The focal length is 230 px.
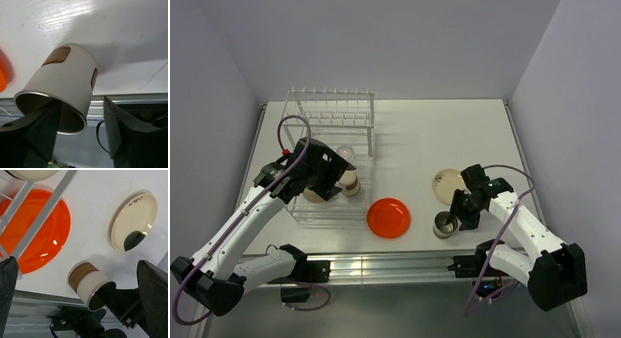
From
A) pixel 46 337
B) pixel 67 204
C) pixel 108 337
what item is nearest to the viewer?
pixel 67 204

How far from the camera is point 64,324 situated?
1.962ft

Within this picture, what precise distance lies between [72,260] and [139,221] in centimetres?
19.8

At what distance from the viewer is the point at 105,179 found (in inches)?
16.65

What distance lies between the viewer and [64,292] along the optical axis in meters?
0.54

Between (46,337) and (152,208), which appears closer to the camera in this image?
(152,208)

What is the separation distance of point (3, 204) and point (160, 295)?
275 millimetres

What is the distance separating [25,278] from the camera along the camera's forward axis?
43.9 centimetres

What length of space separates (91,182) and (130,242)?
0.23m

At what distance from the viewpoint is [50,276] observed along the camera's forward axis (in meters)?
0.48

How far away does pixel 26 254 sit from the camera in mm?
394

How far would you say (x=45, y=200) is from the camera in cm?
35.2

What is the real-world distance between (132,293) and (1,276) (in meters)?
0.37

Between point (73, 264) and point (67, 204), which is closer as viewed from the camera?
point (67, 204)

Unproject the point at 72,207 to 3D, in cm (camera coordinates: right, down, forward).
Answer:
(-2.0, -8.4, 41.2)

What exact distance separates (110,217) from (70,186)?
0.467ft

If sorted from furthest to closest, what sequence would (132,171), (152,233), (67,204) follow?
(152,233) > (132,171) > (67,204)

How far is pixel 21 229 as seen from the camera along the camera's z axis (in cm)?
36.1

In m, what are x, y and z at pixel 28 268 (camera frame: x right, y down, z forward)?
(-0.095, 0.024, 0.406)

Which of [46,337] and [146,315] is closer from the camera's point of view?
[146,315]

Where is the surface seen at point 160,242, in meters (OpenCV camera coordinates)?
(0.237, -0.037, 0.715)

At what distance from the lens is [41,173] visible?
0.621 ft

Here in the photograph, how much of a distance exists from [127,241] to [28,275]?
26.1 centimetres
